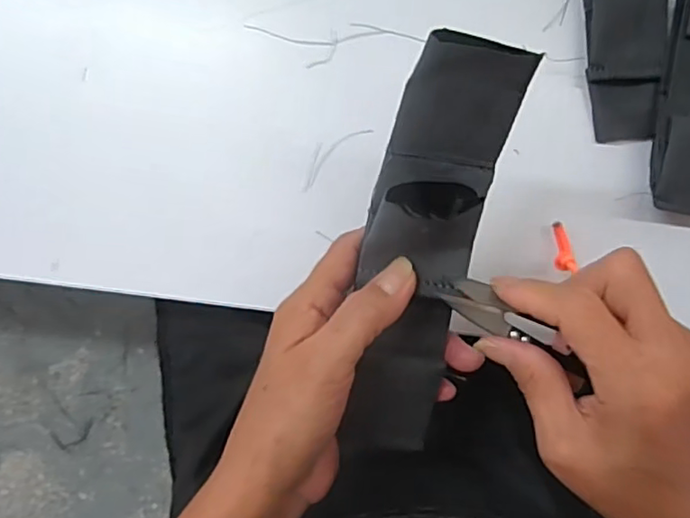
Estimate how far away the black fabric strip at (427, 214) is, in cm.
25.3
